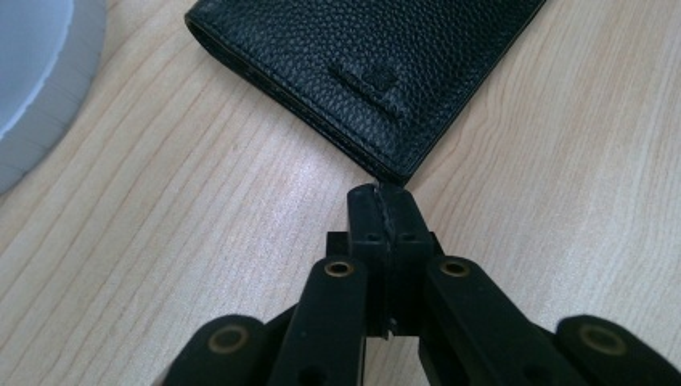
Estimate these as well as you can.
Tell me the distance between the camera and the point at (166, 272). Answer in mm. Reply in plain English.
The point at (166, 272) sits about 112mm away.
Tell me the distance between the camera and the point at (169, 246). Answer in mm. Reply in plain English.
The point at (169, 246) sits about 114mm away.
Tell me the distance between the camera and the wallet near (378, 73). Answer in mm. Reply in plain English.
The wallet near (378, 73) sits about 115mm away.
